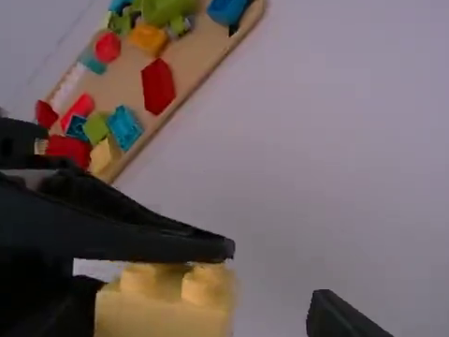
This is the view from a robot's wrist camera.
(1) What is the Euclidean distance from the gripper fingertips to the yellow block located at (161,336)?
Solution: 11 millimetres
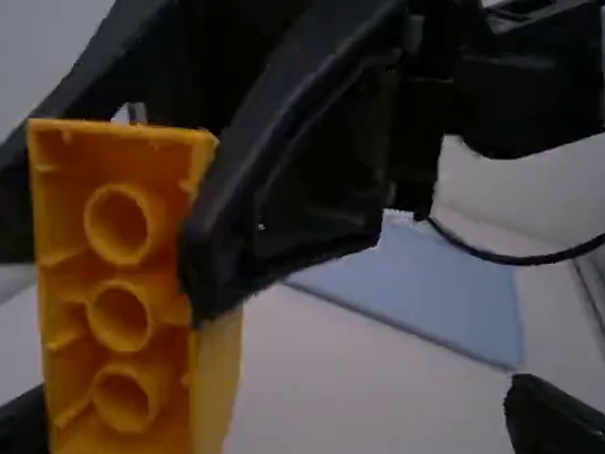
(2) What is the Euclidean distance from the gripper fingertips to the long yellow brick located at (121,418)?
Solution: 36 millimetres
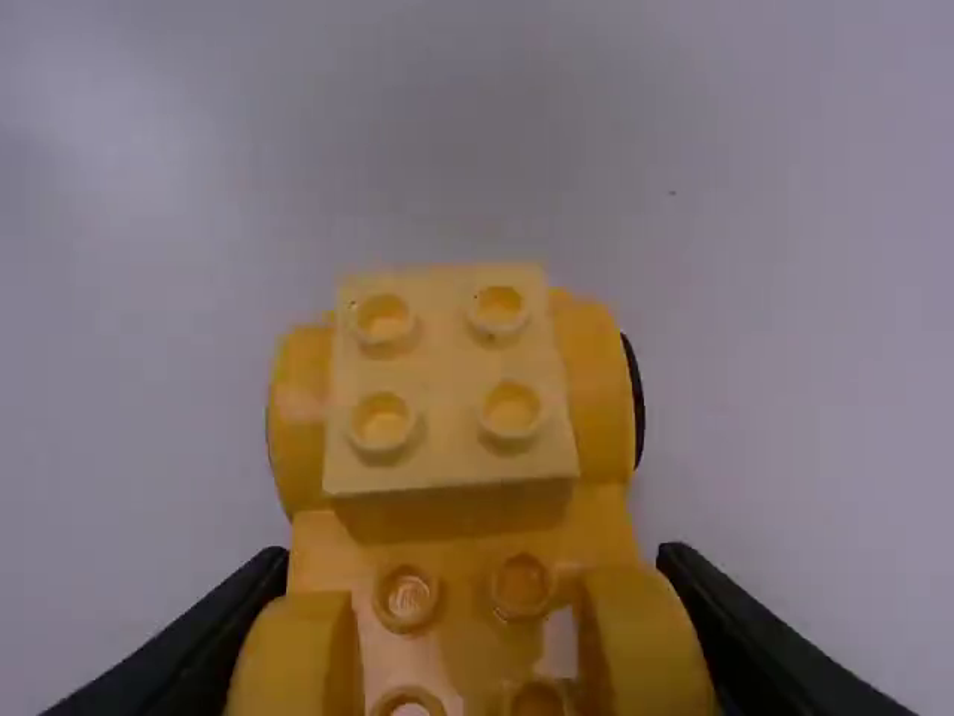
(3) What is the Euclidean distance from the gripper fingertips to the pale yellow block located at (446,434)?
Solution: 34 millimetres
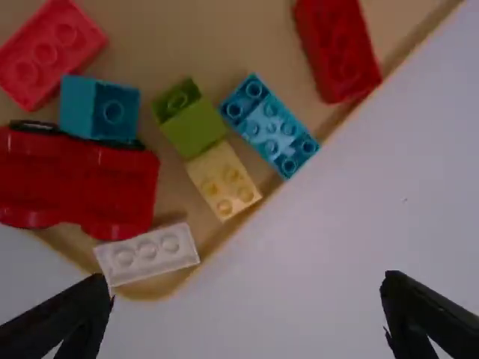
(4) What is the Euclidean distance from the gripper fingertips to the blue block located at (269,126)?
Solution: 109 millimetres
